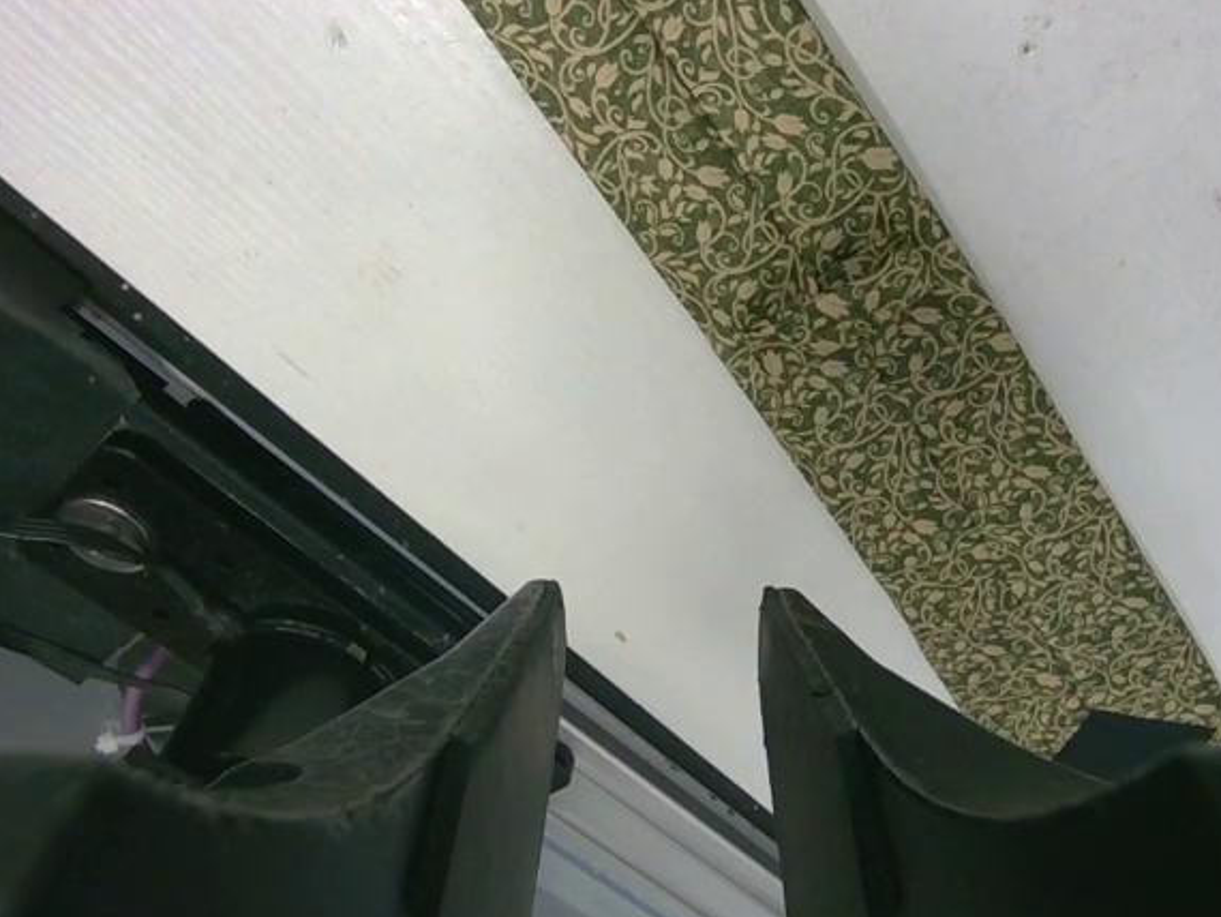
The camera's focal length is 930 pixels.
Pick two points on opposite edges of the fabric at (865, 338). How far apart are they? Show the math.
True span ≈ 6.4 cm
Endpoints: (760, 413), (968, 266)
Span in the image = √((968 − 760)² + (413 − 266)²) = 255 px
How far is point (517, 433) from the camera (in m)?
0.27
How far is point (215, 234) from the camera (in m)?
0.24
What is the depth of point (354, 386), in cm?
26.1
